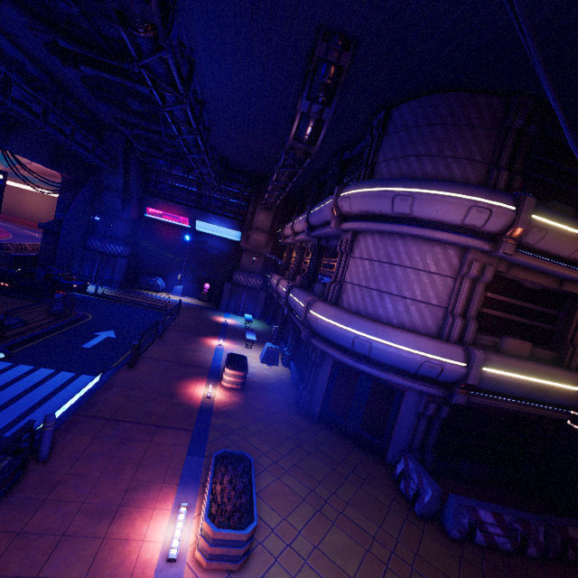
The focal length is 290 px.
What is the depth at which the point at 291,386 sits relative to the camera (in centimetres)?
1440

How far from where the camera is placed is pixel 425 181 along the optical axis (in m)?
8.69

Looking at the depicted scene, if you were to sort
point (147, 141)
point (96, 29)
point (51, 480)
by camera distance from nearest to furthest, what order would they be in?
1. point (51, 480)
2. point (96, 29)
3. point (147, 141)

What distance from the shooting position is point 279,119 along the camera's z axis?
14.4 metres

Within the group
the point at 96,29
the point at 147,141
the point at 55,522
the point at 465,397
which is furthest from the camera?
the point at 147,141

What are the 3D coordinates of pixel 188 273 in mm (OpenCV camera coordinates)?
(-10453, -1641, 30000)

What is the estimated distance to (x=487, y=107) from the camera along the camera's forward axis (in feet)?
29.3

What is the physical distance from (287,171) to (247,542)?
13.2 meters

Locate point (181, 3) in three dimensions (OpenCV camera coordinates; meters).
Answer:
(-3.26, -8.72, 8.81)

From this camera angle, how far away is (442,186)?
845 cm

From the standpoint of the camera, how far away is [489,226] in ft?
27.5

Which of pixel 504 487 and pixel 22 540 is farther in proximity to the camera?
pixel 504 487

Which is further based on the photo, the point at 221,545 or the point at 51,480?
the point at 51,480

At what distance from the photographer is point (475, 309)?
9.31m

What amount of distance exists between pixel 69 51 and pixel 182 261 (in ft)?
63.4

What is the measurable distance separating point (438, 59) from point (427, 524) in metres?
13.1

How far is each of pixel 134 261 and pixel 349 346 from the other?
2559 cm

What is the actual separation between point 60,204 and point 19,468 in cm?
2766

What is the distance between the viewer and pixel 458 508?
759 centimetres

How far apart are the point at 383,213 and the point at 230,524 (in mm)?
9124

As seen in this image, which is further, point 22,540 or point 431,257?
point 431,257

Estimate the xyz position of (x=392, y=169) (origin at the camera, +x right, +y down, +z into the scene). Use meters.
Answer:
(3.69, -4.27, 10.30)

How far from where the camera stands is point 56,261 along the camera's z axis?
24.5m
